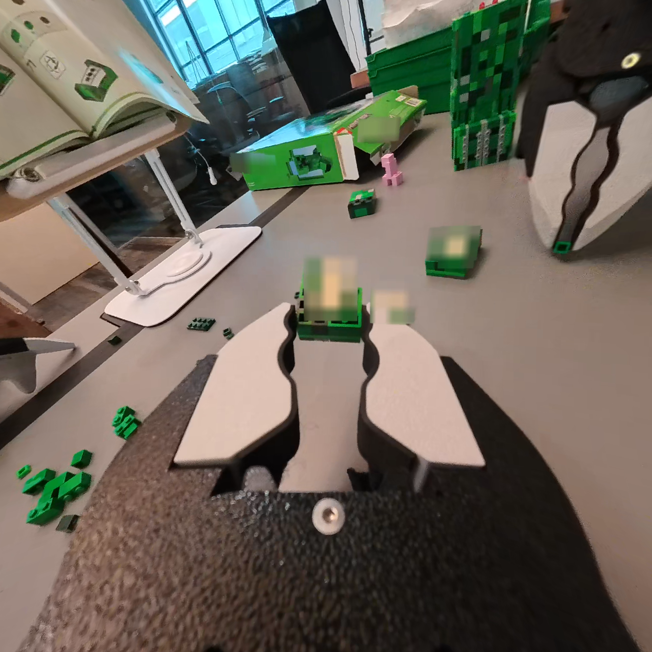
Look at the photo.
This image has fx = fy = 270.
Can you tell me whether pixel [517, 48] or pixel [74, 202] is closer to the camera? pixel [517, 48]
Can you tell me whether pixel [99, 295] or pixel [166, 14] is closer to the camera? pixel [99, 295]
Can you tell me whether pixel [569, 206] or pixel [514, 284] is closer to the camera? pixel [514, 284]
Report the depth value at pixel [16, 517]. 19.7 cm
